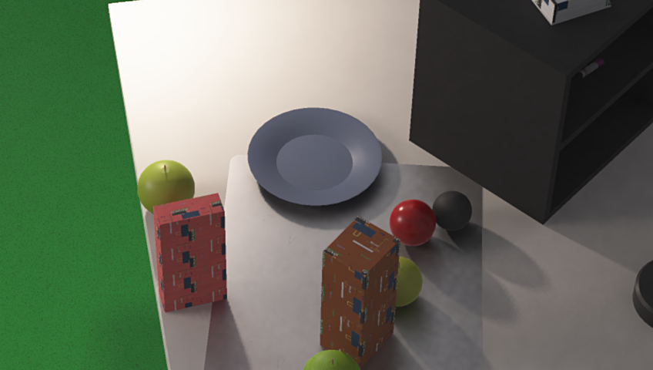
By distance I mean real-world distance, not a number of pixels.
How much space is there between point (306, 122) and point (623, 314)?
0.565 meters

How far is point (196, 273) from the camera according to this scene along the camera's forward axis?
2.593 m

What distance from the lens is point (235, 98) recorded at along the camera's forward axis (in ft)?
9.583

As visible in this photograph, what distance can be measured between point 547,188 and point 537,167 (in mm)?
35

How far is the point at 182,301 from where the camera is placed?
2.628m

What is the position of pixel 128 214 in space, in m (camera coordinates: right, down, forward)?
(-0.403, 0.060, 3.886)

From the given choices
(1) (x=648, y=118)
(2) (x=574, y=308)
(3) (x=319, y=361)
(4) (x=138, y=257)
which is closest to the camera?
(3) (x=319, y=361)

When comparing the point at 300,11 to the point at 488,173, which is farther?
the point at 300,11

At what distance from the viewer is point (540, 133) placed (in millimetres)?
2646

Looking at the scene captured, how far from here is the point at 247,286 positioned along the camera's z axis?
2670mm

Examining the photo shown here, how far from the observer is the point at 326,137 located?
2.862m

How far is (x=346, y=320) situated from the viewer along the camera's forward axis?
8.273ft

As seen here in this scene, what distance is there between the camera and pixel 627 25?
2620 mm

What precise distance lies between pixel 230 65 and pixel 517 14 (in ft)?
1.777

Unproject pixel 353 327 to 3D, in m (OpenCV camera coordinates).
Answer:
(0.036, 0.189, 2.522)

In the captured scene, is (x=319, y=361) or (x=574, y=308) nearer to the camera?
(x=319, y=361)

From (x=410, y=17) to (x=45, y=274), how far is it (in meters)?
1.092
